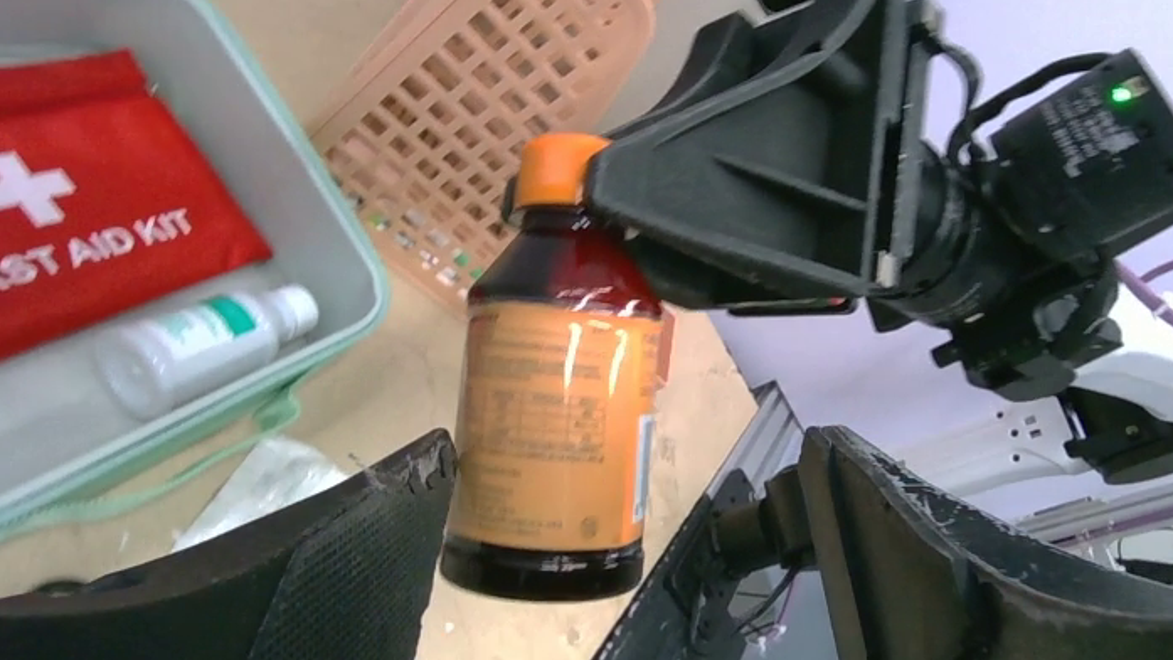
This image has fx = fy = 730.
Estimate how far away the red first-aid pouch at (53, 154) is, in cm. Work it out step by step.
Physical size ~ 13.1 cm
Endpoints: (20, 68), (114, 314)
Apparent size = sqrt((114 - 20)**2 + (314 - 68)**2) = 263 px
Depth = focal length * physical size / apparent size = 730 * 13.1 / 263 = 36.4 cm
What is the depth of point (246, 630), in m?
0.07
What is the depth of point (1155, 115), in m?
0.22
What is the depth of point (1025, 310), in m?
0.29
